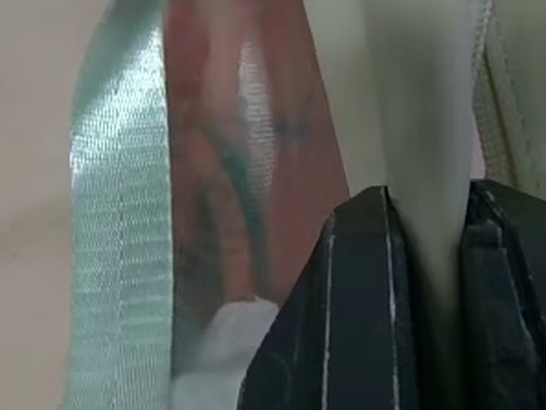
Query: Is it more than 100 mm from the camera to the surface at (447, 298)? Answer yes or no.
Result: no
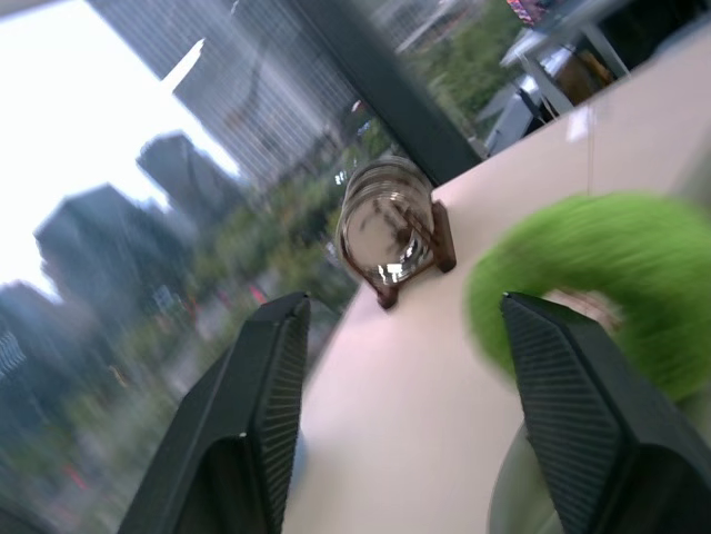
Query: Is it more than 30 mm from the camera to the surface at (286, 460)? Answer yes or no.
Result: yes
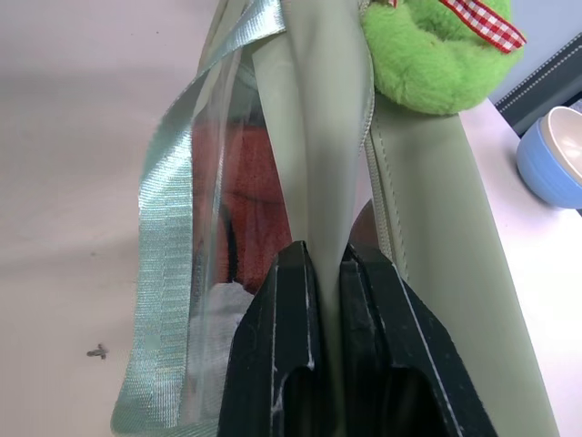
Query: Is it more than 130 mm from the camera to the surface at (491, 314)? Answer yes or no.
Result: no
